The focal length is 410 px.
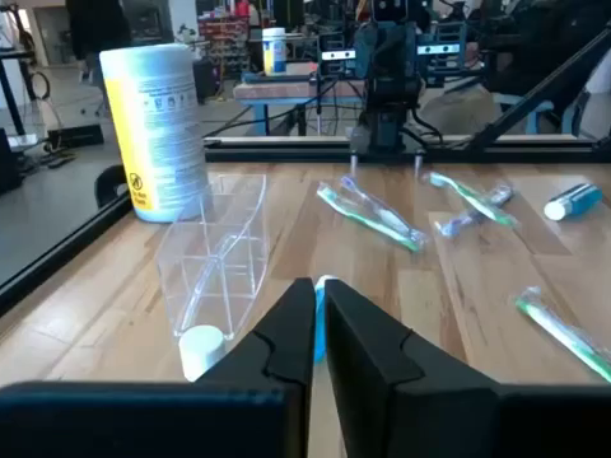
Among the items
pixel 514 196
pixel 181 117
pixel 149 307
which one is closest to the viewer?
pixel 149 307

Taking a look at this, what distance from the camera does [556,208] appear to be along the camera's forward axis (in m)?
0.512

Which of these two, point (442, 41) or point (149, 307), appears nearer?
point (149, 307)

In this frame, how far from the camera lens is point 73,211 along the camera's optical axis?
2.593 metres

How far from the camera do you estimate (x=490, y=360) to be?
0.319 metres

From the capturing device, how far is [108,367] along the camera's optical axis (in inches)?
12.56

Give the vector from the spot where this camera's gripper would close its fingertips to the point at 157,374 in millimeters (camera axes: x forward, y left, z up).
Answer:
(202, 119, -93)

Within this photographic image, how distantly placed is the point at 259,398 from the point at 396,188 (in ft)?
1.995

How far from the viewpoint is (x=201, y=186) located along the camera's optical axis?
0.561 metres

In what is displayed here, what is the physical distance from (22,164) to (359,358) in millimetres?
4258

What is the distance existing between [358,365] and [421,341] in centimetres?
1.2

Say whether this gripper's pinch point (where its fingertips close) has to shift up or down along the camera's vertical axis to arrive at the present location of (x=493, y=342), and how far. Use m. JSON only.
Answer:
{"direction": "down", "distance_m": 0.070}

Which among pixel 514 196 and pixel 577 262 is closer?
pixel 577 262

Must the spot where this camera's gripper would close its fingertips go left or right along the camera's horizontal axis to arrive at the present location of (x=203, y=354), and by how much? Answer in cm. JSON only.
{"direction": "left", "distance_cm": 4.0}

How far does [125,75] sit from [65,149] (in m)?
3.906

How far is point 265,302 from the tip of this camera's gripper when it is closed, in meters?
0.283

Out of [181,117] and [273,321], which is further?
[181,117]

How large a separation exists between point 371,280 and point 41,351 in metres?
0.305

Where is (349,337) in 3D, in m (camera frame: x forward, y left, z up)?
(0.078, -0.008, -0.021)

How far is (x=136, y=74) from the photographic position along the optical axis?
460 mm

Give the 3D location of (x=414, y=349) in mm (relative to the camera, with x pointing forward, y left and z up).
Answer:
(69, -18, -20)

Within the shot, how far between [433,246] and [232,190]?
0.321m

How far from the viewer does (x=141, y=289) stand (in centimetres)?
41.1

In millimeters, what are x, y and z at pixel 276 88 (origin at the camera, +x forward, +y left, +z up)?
(1849, 131, 630)

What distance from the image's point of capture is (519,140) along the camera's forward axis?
2.480 feet

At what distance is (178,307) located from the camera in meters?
0.383

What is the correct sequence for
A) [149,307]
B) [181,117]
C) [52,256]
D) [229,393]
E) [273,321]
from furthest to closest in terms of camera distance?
[181,117] → [52,256] → [149,307] → [273,321] → [229,393]
